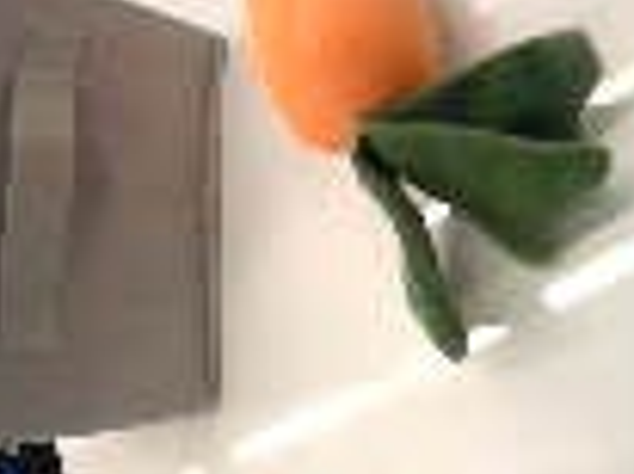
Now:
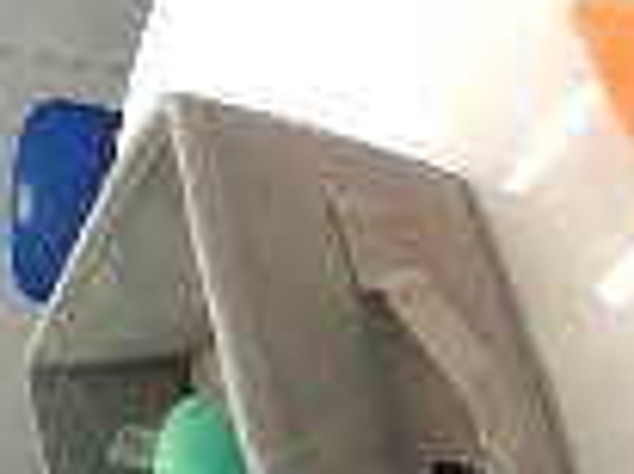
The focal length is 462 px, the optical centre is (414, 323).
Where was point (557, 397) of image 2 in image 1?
[220, 231]
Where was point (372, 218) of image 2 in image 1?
[64, 41]
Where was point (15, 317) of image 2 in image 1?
hidden
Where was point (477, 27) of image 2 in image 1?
out of view
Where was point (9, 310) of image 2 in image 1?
out of view
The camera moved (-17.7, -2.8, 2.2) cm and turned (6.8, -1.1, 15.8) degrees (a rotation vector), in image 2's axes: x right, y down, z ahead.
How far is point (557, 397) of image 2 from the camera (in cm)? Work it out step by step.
Match in image 1: (220, 231)
Lens distortion: too large to triangulate
Estimated depth ≈ 22.1 cm
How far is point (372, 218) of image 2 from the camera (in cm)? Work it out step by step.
Match in image 1: (64, 41)
Lens distortion: too large to triangulate
Estimated depth ≈ 15.7 cm
